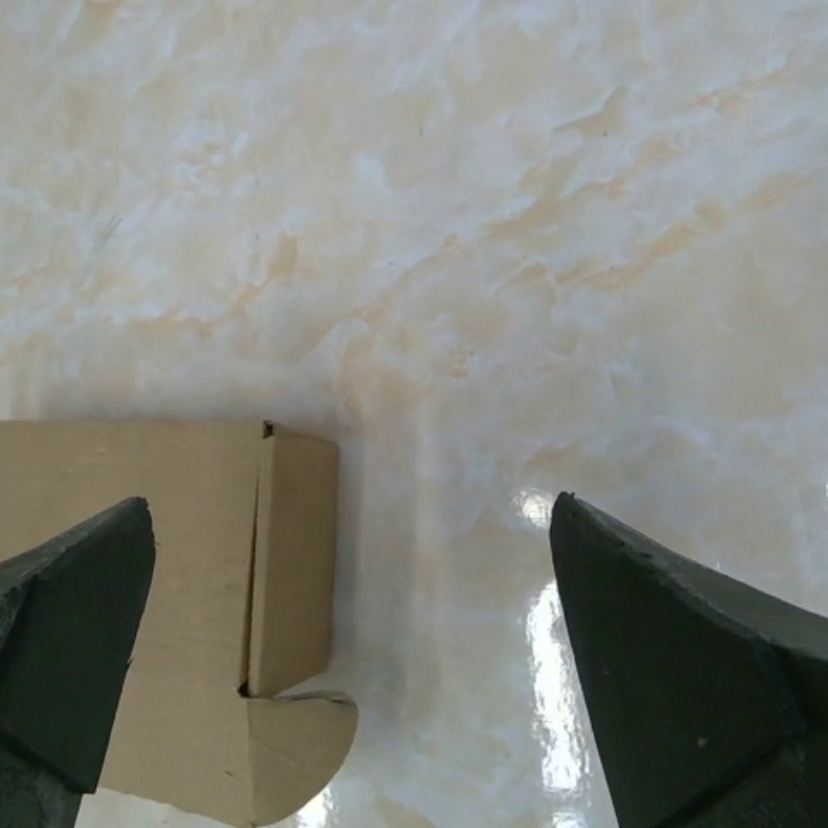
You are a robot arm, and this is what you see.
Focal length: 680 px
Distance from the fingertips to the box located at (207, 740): 13.2 cm.
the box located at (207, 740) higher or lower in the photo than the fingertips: Lower.
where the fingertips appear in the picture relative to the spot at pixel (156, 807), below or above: Above.
